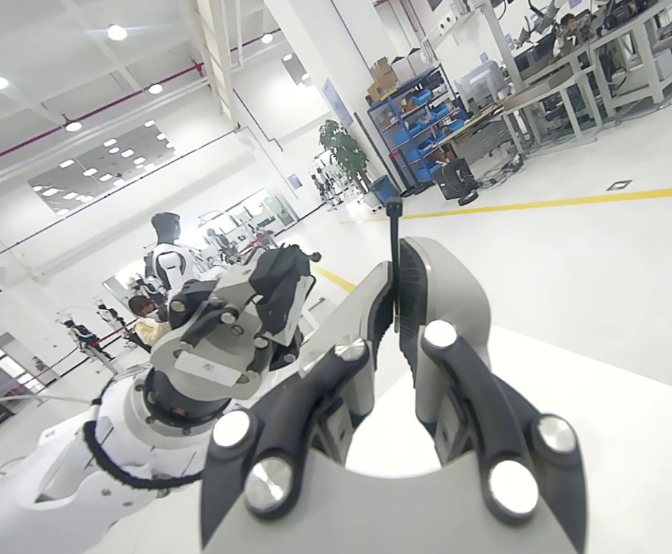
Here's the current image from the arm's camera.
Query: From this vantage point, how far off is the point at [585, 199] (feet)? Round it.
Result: 6
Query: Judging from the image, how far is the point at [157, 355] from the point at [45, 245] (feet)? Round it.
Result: 31
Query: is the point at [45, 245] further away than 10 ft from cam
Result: yes
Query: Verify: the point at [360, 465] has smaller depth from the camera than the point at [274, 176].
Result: yes
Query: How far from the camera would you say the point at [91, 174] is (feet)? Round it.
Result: 26
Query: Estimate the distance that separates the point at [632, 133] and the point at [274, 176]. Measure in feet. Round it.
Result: 24
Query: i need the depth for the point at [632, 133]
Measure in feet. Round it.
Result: 8
